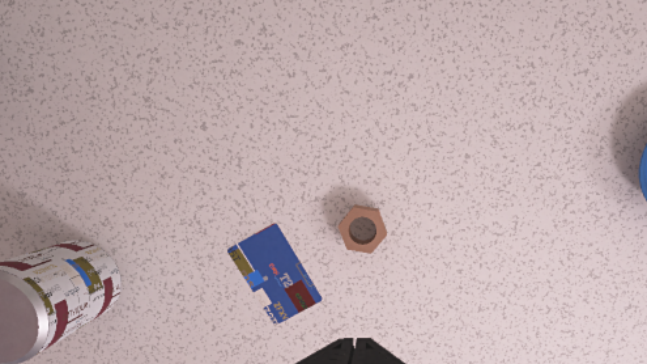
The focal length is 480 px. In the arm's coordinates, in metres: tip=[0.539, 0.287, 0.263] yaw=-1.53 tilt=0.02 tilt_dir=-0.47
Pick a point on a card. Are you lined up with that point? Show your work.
Card: at (275, 274)
Spot straight below the gripper: (371, 218)
Offset right in the image: about -0.092 m
Offset up in the image: about -0.055 m
Image right, in the arm's axes = (cos(yaw), sin(yaw)) = (cos(-1.53), sin(-1.53)) = (0.041, -0.999)
Image up, in the arm's axes = (-sin(yaw), cos(yaw)) = (0.999, 0.041)
Move = offset right * image right + offset up * image up = -0.092 * (0.041, -0.999) + (-0.055) * (0.999, 0.041) = (-0.059, 0.090) m
New position = tip + move = (0.539, 0.287) + (-0.059, 0.090) = (0.480, 0.377) m
Distance to move = sqrt((-0.059)^2 + 0.090^2) = 0.108 m
Lined up (within 0.02 m)? 0.108 >= 0.02, so no
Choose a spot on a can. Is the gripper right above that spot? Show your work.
Can: at (41, 299)
Spot straight below the gripper: (371, 218)
Offset right in the image: about -0.236 m
Offset up in the image: about -0.043 m
Image right, in the arm's axes = (cos(yaw), sin(yaw)) = (cos(-1.53), sin(-1.53)) = (0.041, -0.999)
Image up, in the arm's axes = (-sin(yaw), cos(yaw)) = (0.999, 0.041)
Move = offset right * image right + offset up * image up = -0.236 * (0.041, -0.999) + (-0.043) * (0.999, 0.041) = (-0.053, 0.234) m
New position = tip + move = (0.539, 0.287) + (-0.053, 0.234) = (0.486, 0.521) m
Distance to move = sqrt((-0.053)^2 + 0.234^2) = 0.240 m
Lined up (within 0.02 m)? 0.240 >= 0.02, so no
